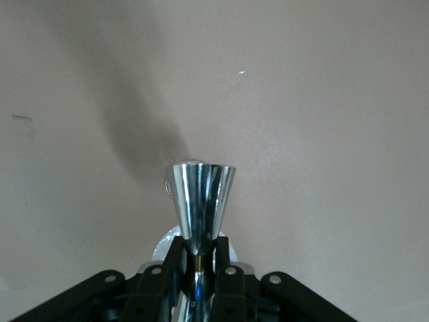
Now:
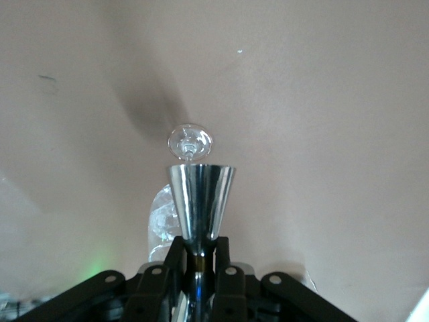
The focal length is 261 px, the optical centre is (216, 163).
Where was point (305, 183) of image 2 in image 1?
[326, 219]
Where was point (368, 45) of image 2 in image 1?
[377, 56]
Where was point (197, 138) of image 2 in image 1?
hidden
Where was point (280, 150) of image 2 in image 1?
[294, 182]
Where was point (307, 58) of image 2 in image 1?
[315, 75]
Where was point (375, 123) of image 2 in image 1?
[394, 141]
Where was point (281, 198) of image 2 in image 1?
[299, 241]
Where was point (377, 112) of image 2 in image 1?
[395, 129]
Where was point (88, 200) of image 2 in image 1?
[71, 266]
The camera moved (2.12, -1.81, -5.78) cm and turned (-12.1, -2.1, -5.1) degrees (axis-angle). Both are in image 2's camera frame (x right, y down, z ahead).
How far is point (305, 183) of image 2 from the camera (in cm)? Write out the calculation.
Match in image 1: (326, 219)
Lens distortion: small
Corrected for the turn = (326, 219) rotated by (12.1, 2.1, 5.1) degrees = (331, 173)
Parallax in x = 331 - 305 = 26 px
Pixels from centre = 331 - 216 = 115 px
Depth = (focal length · move right - pixels from centre · move ahead) / parallax = (261 · 2.12 - 115 · (-5.78)) / 26 = (553.32 - (-664.7)) / 26 = 1218.02 / 26 = 46.8 cm
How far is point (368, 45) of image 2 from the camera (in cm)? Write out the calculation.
Match in image 1: (377, 56)
Lens distortion: small
Corrected for the turn = (377, 56) rotated by (12.1, 2.1, 5.1) degrees = (423, -1)
Parallax in x = 423 - 368 = 55 px
Pixels from centre = 423 - 216 = 207 px
Depth = (focal length · move right - pixels from centre · move ahead) / parallax = (261 · 2.12 - 207 · (-5.78)) / 55 = (553.32 - (-1196.46)) / 55 = 1749.78 / 55 = 31.8 cm
